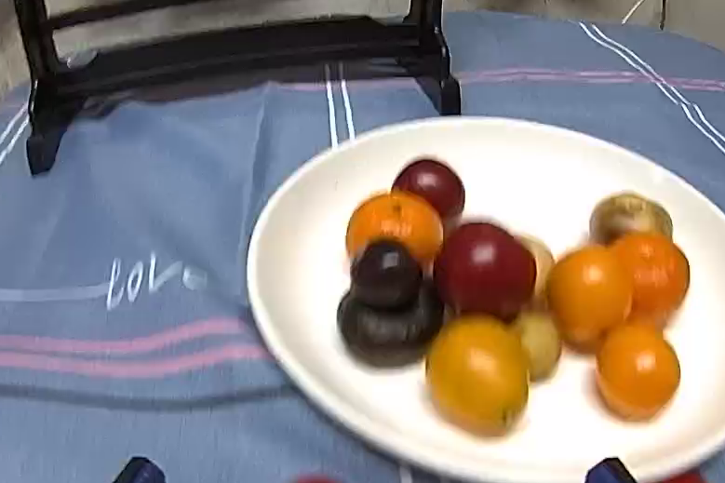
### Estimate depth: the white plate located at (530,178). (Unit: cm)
That's 34cm.

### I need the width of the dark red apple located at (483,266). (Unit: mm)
Roughly 41mm.

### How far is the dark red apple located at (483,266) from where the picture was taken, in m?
About 0.21m.

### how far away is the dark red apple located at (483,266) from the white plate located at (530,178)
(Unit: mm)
It comes to 149mm.

